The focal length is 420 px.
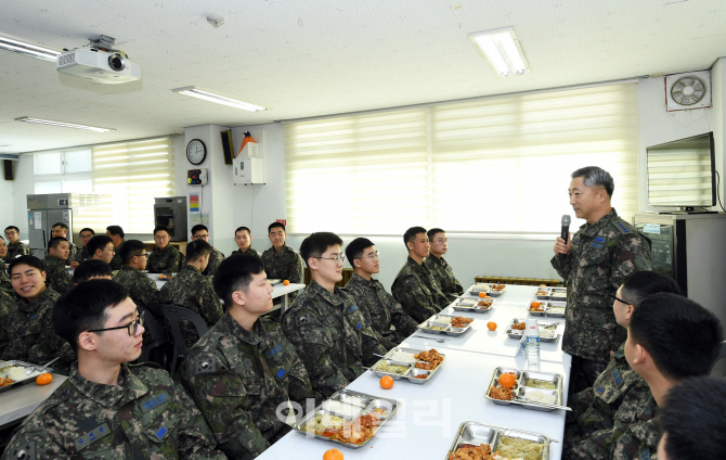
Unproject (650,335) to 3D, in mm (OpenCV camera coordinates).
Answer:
(897, 329, 1323)

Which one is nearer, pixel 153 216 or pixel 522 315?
pixel 522 315

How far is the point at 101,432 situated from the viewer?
1388 millimetres

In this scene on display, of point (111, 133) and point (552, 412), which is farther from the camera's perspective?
point (111, 133)

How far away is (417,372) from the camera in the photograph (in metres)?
2.09

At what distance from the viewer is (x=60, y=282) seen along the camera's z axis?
4.96 meters

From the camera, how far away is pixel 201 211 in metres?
7.37

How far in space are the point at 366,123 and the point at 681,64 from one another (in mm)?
3816

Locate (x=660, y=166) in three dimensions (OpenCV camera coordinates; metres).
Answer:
(3.01, -0.64, 4.29)

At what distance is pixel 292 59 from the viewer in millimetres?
3994

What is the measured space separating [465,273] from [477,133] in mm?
1921

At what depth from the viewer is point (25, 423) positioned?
1.31 meters

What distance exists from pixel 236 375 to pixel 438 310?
98.6 inches

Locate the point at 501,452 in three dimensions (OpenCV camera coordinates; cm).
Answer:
(45, 73, 139)

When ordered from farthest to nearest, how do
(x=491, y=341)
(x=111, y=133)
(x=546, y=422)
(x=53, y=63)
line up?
(x=111, y=133) → (x=53, y=63) → (x=491, y=341) → (x=546, y=422)

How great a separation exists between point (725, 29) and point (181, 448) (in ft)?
15.7

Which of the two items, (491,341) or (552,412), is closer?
(552,412)

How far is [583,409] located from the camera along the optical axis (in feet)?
6.52

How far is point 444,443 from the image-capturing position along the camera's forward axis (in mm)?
1480

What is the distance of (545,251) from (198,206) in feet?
18.3

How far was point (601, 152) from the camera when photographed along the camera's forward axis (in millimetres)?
5109

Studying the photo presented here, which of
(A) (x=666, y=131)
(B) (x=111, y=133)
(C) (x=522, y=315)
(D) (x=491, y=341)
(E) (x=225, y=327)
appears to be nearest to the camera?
(E) (x=225, y=327)

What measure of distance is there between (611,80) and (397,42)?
2.92 metres
